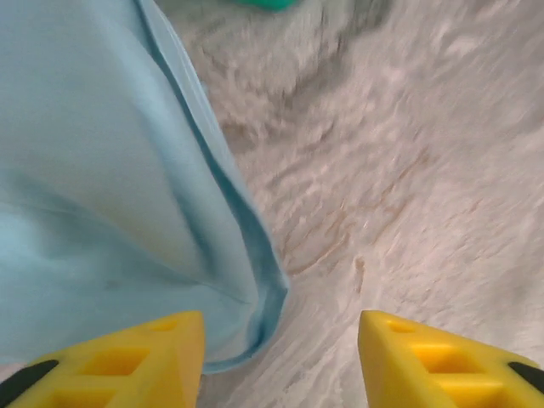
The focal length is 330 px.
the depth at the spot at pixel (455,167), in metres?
Its depth is about 0.24 m.

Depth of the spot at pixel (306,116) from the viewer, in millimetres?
Close to 294 mm.

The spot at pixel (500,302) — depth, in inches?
The camera is 7 in from the spot at pixel (500,302).

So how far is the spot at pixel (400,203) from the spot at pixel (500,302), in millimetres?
Roughly 83 mm in a straight line.

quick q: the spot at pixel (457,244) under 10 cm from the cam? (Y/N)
N

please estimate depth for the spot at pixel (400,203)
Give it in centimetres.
It's 23 cm away.

